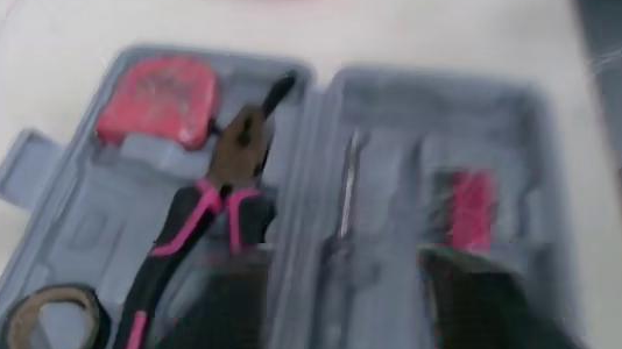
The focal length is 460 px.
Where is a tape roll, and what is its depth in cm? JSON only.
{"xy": [22, 317], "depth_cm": 19.9}
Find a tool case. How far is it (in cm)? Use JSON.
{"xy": [98, 198], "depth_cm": 23.2}
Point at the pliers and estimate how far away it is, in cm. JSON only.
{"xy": [227, 186], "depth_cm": 22.9}
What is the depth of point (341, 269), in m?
0.210
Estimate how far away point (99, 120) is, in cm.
24.5
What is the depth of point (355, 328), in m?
0.198
